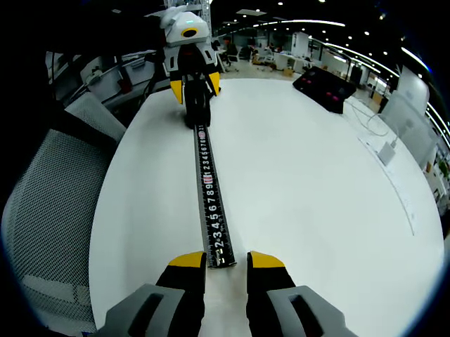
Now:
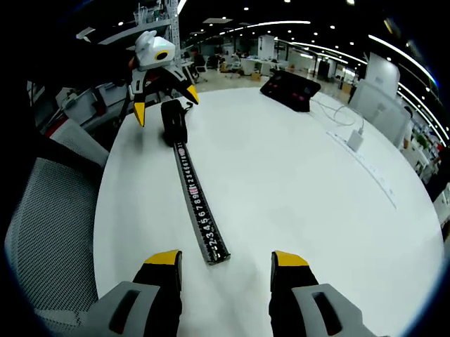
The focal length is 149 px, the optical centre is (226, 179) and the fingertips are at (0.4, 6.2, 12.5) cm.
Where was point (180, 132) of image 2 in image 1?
[203, 114]
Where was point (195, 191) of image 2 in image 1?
[210, 180]
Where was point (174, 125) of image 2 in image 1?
[197, 105]
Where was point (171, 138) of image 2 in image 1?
[192, 120]
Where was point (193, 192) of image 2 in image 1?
[207, 180]
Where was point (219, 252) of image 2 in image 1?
[224, 257]
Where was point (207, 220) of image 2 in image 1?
[218, 216]
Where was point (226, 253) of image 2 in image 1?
[232, 260]
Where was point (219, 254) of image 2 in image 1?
[223, 259]
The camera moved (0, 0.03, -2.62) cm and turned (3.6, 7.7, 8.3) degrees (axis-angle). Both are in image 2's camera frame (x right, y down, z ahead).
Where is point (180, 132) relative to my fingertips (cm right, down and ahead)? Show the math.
In image 1: (203, 114)
Lens distortion: small
Without the rotation = (203, 114) rotated by (-3.6, -7.7, -8.3) degrees = (174, 128)
Shift in x = 174 − 180 = -6 px, too small to triangulate
Depth ≈ 27.2 cm
Right of the camera ≈ -8.9 cm
Down from the camera ≈ -9.2 cm
Offset = (right, down, depth) − fingertips = (-8.9, -9.2, 27.2) − (0.4, 6.2, 12.5) = (-9.3, -15.4, 14.7) cm
If I closed now, would that point be between the fingertips? no
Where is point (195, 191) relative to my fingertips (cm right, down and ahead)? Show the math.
In image 1: (210, 180)
Lens distortion: small
Without the rotation = (210, 180) rotated by (-3.6, -7.7, -8.3) degrees = (190, 193)
Shift in x = 190 − 195 = -5 px, too small to triangulate
Depth ≈ 20.6 cm
Right of the camera = (x − centre x) × depth ÷ focal length = (195 − 226) × 20.6 ÷ 149 = -4.3 cm
Down from the camera = (y − centre y) × depth ÷ focal length = (191 − 179) × 20.6 ÷ 149 = 1.7 cm
Offset = (right, down, depth) − fingertips = (-4.3, 1.7, 20.6) − (0.4, 6.2, 12.5) = (-4.7, -4.5, 8.1) cm
If I closed now, would that point be between the fingertips? no
